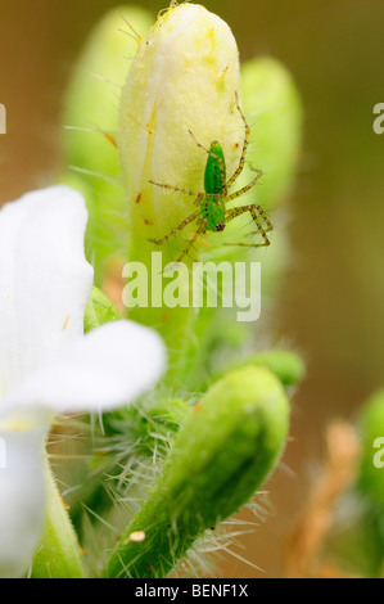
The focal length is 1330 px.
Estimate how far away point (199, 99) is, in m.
0.080
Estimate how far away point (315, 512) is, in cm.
10.2
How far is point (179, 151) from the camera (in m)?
0.081
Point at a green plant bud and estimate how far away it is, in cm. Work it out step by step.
Position in the image: (100, 125)
Edges: (98, 282), (113, 9)
Span in the image = √((113 − 98)² + (282 − 9)²) = 273 px
Real span ≈ 2.0 cm
Depth = focal length × real span / span in the image = 1330 × 2.0 / 273 = 9.7 cm
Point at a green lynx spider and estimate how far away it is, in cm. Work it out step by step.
Position in the image: (218, 197)
Edges: (180, 261), (236, 93)
Span in the image = √((236 − 180)² + (261 − 93)²) = 177 px
Real span ≈ 1.1 cm
Depth = focal length × real span / span in the image = 1330 × 1.1 / 177 = 8.3 cm
